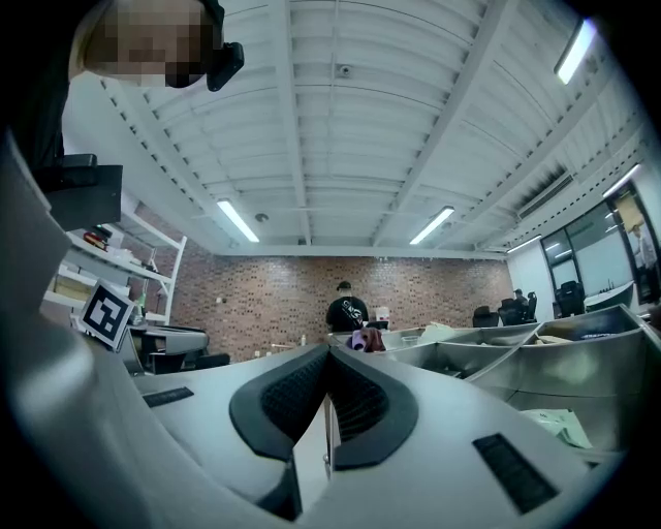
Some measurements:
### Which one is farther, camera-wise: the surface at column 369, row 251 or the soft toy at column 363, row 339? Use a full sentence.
Out of the surface at column 369, row 251 and the soft toy at column 363, row 339, the one further from the camera is the surface at column 369, row 251.

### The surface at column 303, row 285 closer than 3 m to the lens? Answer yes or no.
no

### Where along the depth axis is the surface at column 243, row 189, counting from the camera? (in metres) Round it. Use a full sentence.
Measured from the camera, the surface at column 243, row 189 is 2.29 m away.

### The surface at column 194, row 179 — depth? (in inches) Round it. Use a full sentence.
The camera sees the surface at column 194, row 179 at a depth of 72 in.

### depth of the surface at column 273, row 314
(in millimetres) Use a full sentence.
The range from the camera to the surface at column 273, row 314 is 3399 mm.

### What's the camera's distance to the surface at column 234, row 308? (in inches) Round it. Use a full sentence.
The depth of the surface at column 234, row 308 is 133 in.

